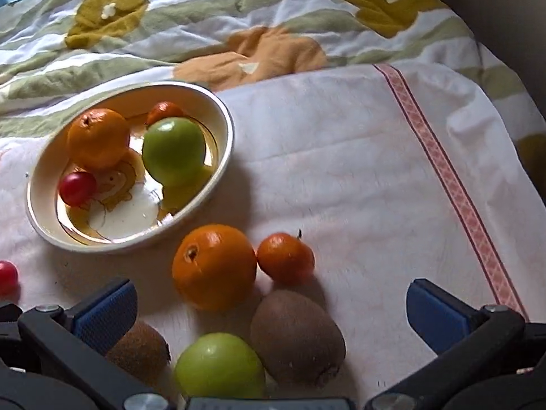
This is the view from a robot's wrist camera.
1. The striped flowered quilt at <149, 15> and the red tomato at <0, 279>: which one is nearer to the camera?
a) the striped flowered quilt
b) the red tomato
b) the red tomato
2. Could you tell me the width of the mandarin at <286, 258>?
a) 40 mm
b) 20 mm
a) 40 mm
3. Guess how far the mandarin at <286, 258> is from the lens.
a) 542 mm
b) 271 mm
b) 271 mm
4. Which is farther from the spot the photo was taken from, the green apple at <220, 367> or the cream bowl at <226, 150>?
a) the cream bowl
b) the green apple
a) the cream bowl
